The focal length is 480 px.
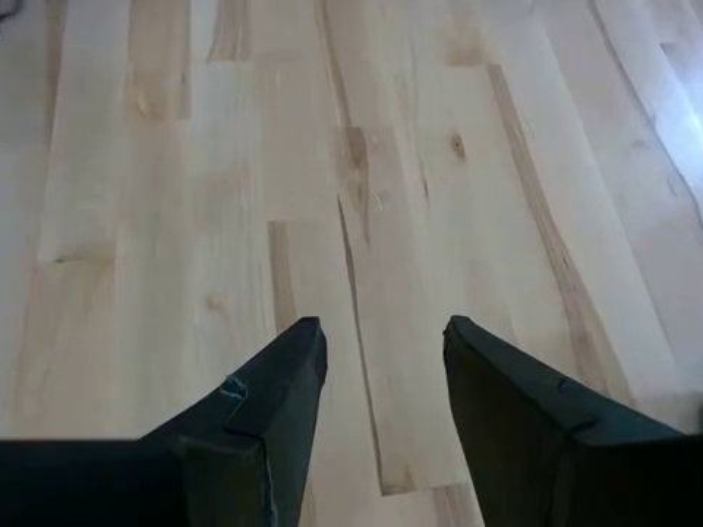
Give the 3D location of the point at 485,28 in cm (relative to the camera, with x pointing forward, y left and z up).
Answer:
(35.7, -10.1, 17.7)

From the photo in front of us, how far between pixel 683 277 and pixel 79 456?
336 mm

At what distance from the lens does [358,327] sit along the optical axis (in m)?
0.263

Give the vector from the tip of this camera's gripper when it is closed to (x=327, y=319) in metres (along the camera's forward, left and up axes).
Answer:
(0.154, 0.023, -0.013)

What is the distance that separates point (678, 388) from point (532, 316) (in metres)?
0.086

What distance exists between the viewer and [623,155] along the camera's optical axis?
32.0 centimetres

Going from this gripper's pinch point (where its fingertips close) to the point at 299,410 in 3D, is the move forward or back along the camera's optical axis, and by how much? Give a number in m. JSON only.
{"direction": "back", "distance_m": 0.032}

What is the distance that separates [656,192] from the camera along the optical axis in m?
0.311

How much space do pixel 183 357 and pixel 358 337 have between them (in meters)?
0.093

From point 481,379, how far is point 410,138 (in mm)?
251

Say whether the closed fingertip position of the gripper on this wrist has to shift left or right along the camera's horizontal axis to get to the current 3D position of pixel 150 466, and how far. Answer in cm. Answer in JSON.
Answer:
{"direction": "left", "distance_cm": 2.4}

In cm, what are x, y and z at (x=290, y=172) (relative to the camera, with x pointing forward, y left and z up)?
(29.8, 3.8, 5.7)

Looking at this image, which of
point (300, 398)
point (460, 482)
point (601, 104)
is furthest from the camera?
point (601, 104)

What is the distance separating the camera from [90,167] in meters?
0.289

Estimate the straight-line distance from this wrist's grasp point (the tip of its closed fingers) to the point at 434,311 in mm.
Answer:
164

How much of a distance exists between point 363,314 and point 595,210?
16.4 centimetres

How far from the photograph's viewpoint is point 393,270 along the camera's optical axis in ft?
0.910

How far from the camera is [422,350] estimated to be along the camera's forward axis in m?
0.260

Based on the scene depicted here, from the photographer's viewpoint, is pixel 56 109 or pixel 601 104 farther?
pixel 601 104

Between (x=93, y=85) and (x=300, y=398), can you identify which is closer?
(x=300, y=398)

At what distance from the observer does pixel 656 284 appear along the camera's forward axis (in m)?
0.285

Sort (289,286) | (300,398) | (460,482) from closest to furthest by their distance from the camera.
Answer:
(300,398) < (460,482) < (289,286)

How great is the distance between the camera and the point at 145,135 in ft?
0.987

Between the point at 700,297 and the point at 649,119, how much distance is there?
0.432 ft

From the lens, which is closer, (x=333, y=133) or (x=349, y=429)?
(x=349, y=429)

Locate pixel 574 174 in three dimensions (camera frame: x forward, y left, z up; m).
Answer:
(0.311, -0.146, 0.058)

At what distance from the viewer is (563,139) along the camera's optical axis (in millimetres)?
322
